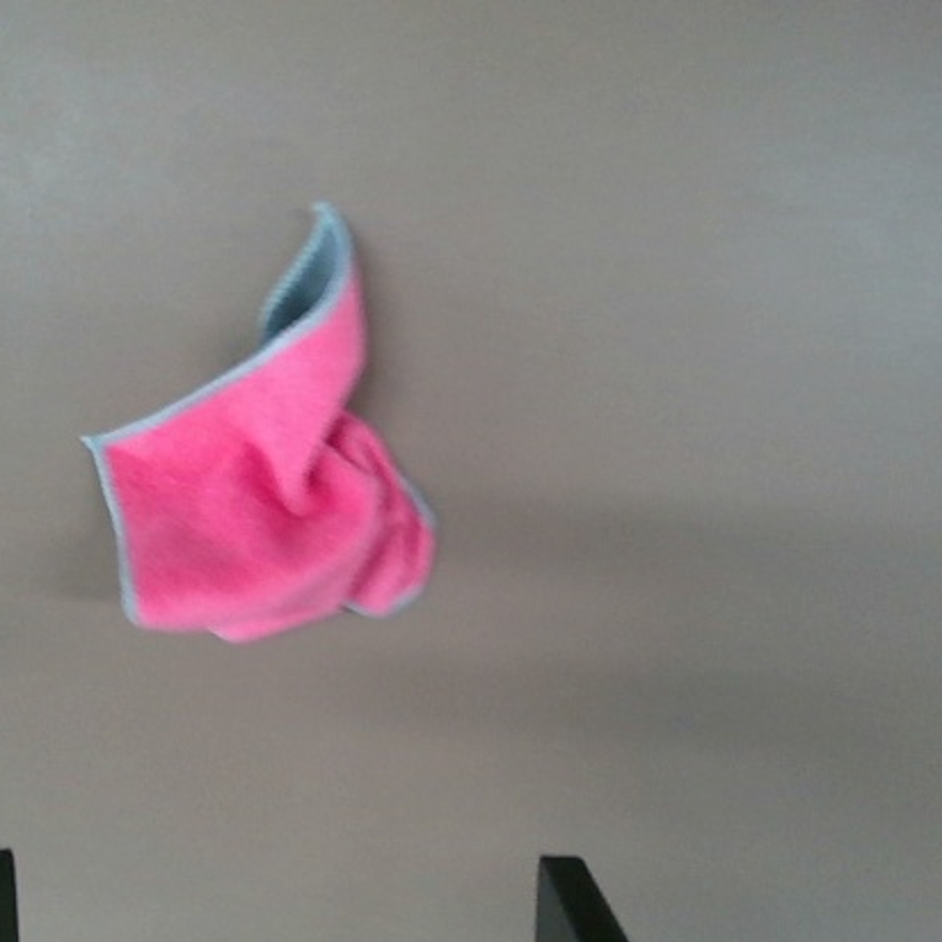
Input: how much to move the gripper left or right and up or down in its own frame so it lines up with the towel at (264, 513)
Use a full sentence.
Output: The in-plane displacement from the gripper axis to the towel at (264, 513) amounts to 0.024 m to the left and 0.049 m up.
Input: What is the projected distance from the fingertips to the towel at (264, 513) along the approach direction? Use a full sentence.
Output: Along the gripper's pointing direction, the towel at (264, 513) lies ahead of the fingertips by 0.251 m.
